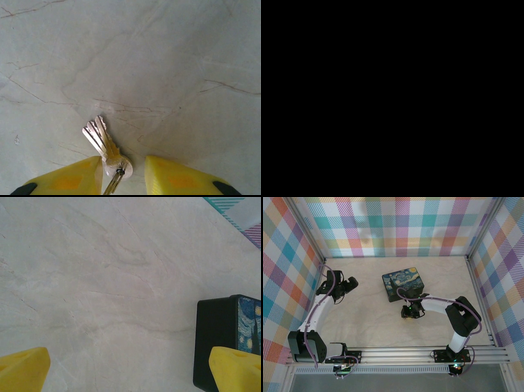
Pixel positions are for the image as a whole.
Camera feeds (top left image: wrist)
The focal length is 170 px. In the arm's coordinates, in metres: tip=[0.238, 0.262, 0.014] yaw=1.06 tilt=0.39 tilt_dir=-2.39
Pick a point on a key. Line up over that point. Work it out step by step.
Key: pixel (102, 140)
Where the gripper would land: (125, 160)
Error right in the image ≈ -0.014 m
Error up in the image ≈ 0.009 m
Image right, in the arm's axes = (cos(yaw), sin(yaw)) = (cos(1.06), sin(1.06)) = (0.489, 0.872)
Image up, in the arm's axes = (-sin(yaw), cos(yaw)) = (-0.872, 0.489)
Move = error right × image right + error up × image up = -0.014 × (0.489, 0.872) + 0.009 × (-0.872, 0.489) = (-0.015, -0.008) m
New position = tip + move = (0.238, 0.262) + (-0.015, -0.008) = (0.223, 0.254) m
Distance to move = √((-0.015)² + (-0.008)²) = 0.017 m
Lined up to begin with (within 0.02 m)? 0.017 < 0.02, so yes
